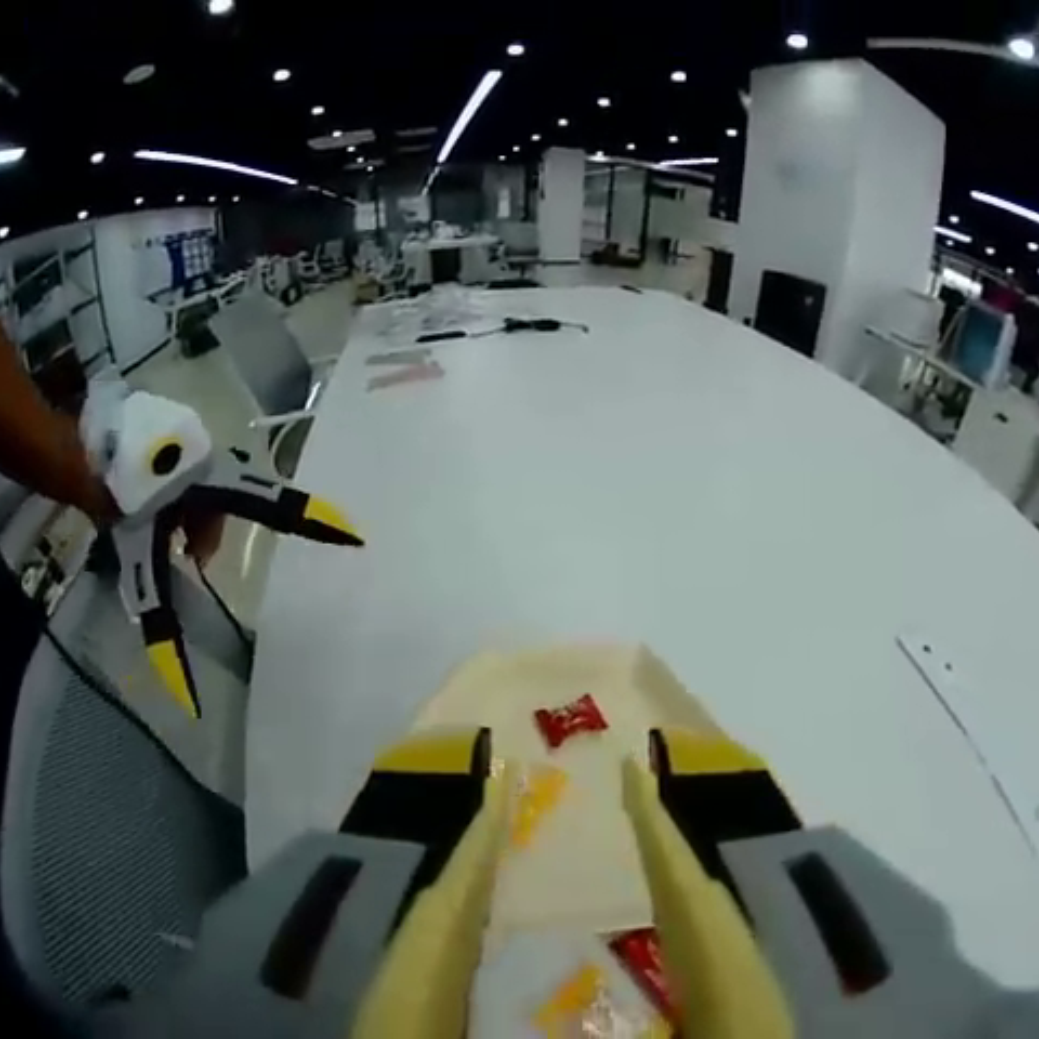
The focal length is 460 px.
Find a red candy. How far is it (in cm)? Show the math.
Location: (572, 719)
Opposite edges: (539, 731), (601, 709)
Apparent size = √((601 − 539)² + (731 − 709)²) = 66 px
Real size ≈ 4.4 cm
Depth = focal length × real size / apparent size = 460 × 4.4 / 66 = 30.7 cm
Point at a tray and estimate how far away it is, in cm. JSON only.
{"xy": [470, 698], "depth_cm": 28.8}
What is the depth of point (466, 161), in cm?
475.1
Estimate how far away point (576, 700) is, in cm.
30.5
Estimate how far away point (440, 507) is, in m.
0.481
